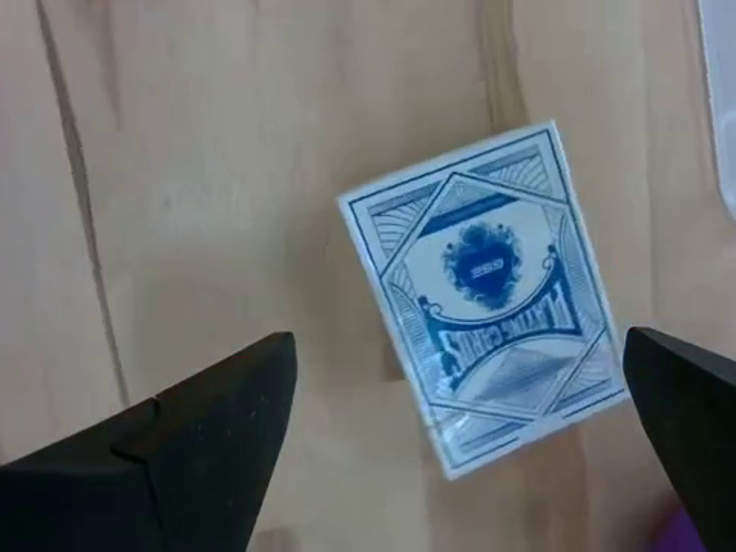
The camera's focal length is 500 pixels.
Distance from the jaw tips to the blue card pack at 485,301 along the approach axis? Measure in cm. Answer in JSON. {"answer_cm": 3.9}
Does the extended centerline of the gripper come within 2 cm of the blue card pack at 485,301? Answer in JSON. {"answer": true}
